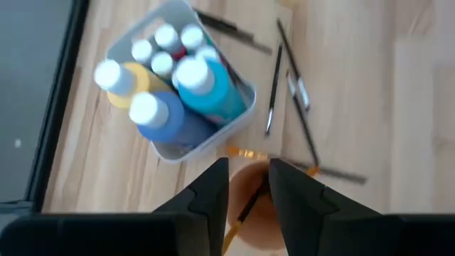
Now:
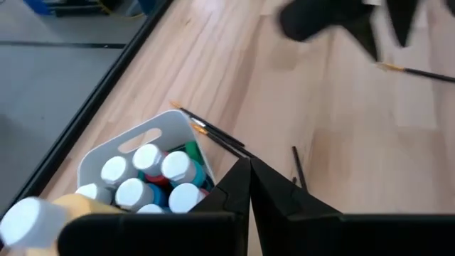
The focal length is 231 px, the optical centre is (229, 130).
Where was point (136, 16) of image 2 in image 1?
out of view
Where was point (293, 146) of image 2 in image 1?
[277, 18]
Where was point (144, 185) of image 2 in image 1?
[171, 56]
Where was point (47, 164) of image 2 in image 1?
[63, 74]
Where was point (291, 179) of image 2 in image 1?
[278, 46]
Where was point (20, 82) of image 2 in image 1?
out of view
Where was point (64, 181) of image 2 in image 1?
[84, 86]
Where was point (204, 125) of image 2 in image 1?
[197, 14]
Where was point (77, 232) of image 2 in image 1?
on the gripper
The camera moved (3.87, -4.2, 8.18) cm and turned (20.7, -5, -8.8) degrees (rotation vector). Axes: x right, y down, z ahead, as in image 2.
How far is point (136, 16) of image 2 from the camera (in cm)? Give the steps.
In image 1: out of view, so can't triangulate
Depth ~ 240.6 cm
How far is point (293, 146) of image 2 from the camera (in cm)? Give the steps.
In image 1: (277, 18)
Lens distortion: small
With the camera's turn undone = (277, 18) rotated by (-20.7, 5, 8.8) degrees = (302, 117)
Parallax in y = 117 - 146 = -29 px
Pixels from centre = 117 - 130 = -13 px
Depth = (focal length * move down - pixels from centre * move ahead) / parallax = (231 * (-4.2) - (-13) * 8.18) / (-29) = (-970.2 - (-106.34)) / (-29) = -863.86 / (-29) = 29.8 cm
